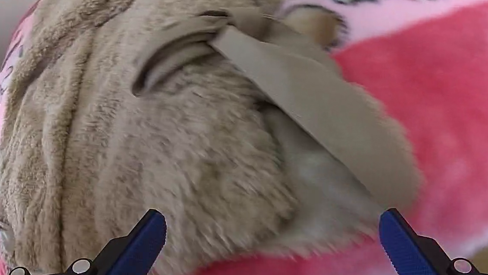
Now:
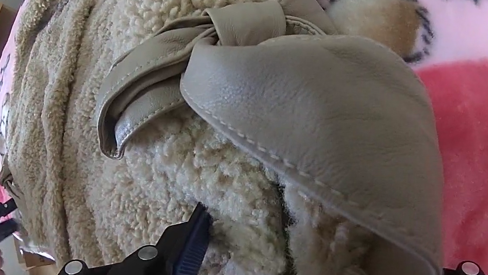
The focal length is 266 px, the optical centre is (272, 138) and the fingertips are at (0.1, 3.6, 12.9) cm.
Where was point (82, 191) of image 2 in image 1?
[82, 195]
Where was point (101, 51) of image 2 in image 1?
[104, 79]
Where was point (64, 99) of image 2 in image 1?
[68, 122]
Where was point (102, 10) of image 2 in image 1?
[103, 51]
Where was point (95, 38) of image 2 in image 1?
[97, 73]
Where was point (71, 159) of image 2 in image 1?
[73, 169]
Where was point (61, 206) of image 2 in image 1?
[59, 213]
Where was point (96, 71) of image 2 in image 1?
[102, 91]
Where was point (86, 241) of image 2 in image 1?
[85, 237]
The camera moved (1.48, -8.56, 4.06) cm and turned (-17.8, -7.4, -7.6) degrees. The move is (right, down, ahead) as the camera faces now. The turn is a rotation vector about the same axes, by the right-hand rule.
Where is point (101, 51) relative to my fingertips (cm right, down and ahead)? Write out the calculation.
In image 1: (104, 79)
Lens distortion: noticeable, but triangulation still works here
Corrected for the turn = (104, 79) rotated by (17.8, 7.4, 7.6) degrees = (145, -31)
Shift in y = -31 - 51 = -82 px
Pixels from centre = -31 - 138 = -169 px
Depth = (focal length · move down - pixels from centre · move ahead) / shift = (266 · (-8.56) - (-169) · 4.06) / (-82) = (-2276.96 - (-686.14)) / (-82) = -1590.82 / (-82) = 19.4 cm
Right of the camera ≈ -15.4 cm
Down from the camera ≈ -7.8 cm
Offset = (right, down, depth) - fingertips = (-15.4, -7.8, 19.4) - (0.1, 3.6, 12.9) = (-15.5, -11.4, 6.5) cm
Between the fingers? no
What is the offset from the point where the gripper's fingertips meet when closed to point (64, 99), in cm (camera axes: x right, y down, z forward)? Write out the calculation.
In image 1: (68, 122)
Lens distortion: noticeable, but triangulation still works here
Corrected for the turn = (68, 122) rotated by (17.8, 7.4, 7.6) degrees = (113, 15)
Shift in y = 15 - 99 = -84 px
Pixels from centre = 15 - 138 = -123 px
Depth = (focal length · move down - pixels from centre · move ahead) / shift = (266 · (-8.56) - (-123) · 4.06) / (-84) = (-2276.96 - (-499.38)) / (-84) = -1777.58 / (-84) = 21.2 cm
Right of the camera ≈ -21.6 cm
Down from the camera ≈ -4.0 cm
Offset = (right, down, depth) - fingertips = (-21.6, -4.0, 21.2) - (0.1, 3.6, 12.9) = (-21.7, -7.6, 8.3) cm
Between the fingers? no
